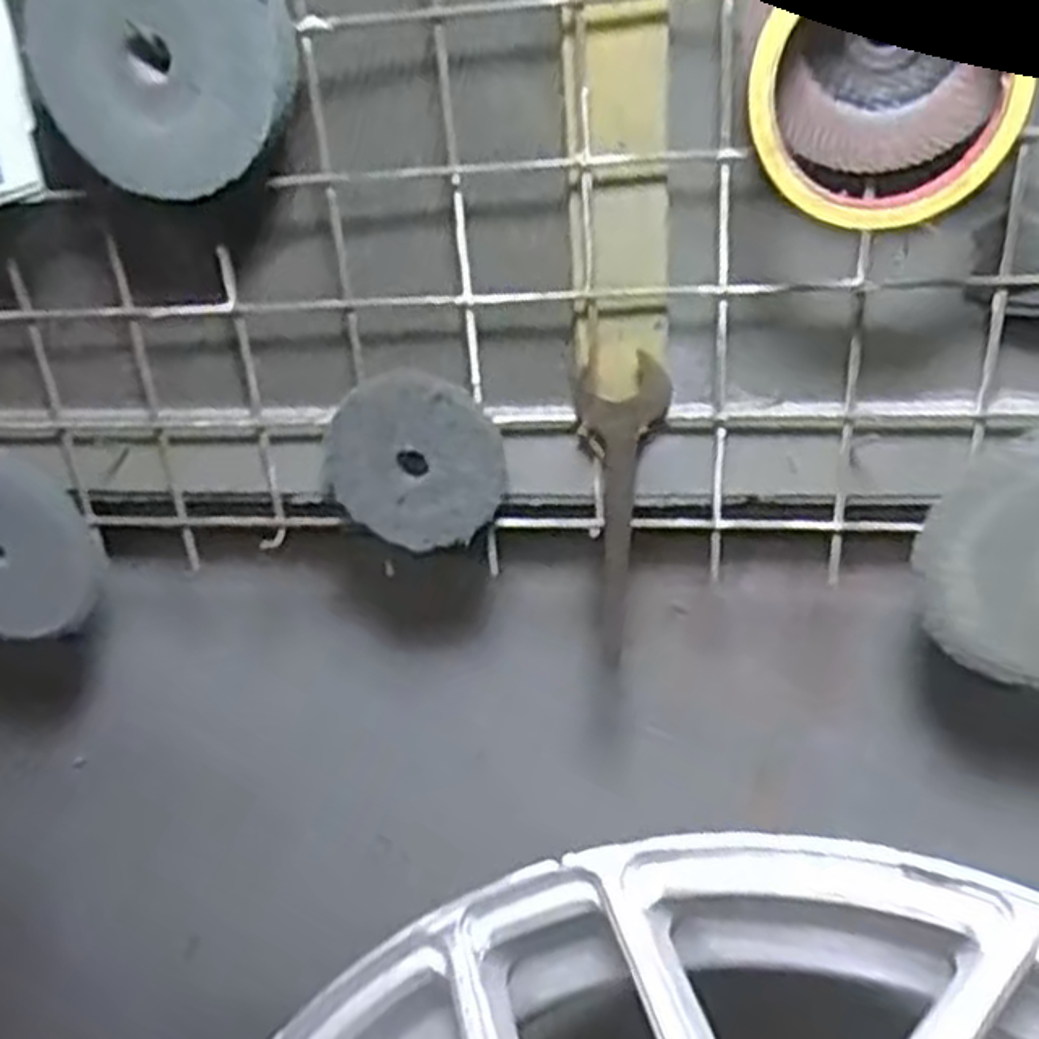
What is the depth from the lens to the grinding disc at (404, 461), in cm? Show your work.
Opposite edges: (323, 461), (506, 461)
Actual span across the line of sight: about 8.6 cm
Apparent span = 506 - 323 = 183 px
Focal length: about 1130 px
Depth = focal length * actual span / apparent span = 1130 * 8.6 / 183 = 53.1 cm
